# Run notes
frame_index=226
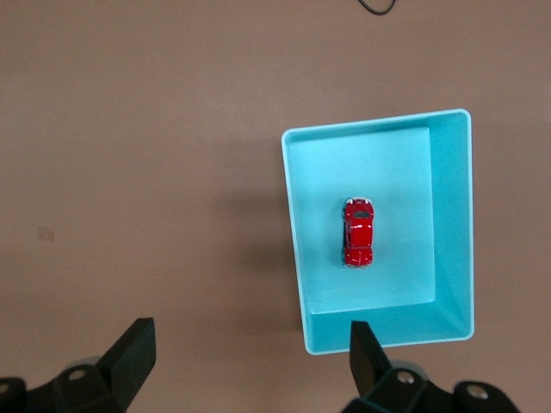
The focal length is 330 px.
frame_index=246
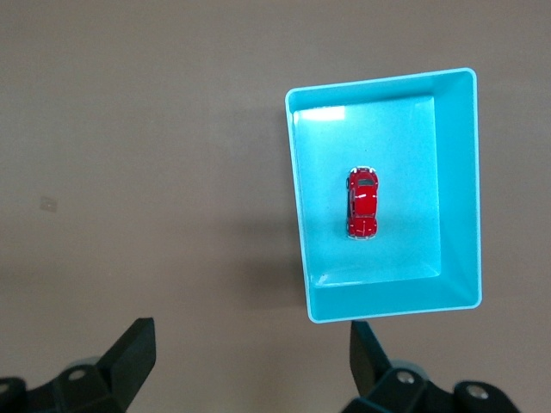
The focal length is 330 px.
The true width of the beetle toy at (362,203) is 4 cm.
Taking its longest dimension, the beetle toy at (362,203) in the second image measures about 11 cm.
